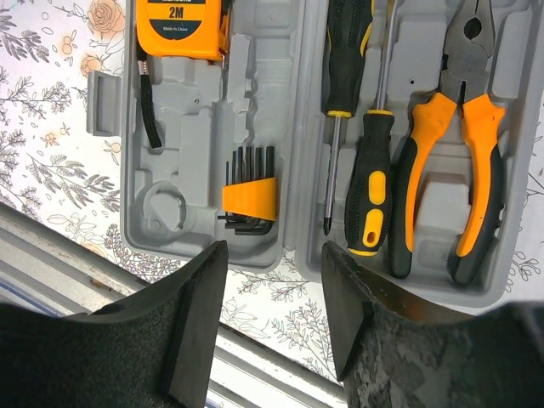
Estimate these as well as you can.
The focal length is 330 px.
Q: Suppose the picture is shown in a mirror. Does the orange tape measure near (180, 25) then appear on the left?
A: no
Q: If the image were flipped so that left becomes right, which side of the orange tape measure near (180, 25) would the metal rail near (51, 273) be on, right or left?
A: right
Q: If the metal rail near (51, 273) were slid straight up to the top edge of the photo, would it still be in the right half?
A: no
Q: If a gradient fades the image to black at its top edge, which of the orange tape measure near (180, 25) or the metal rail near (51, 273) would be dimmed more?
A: the orange tape measure
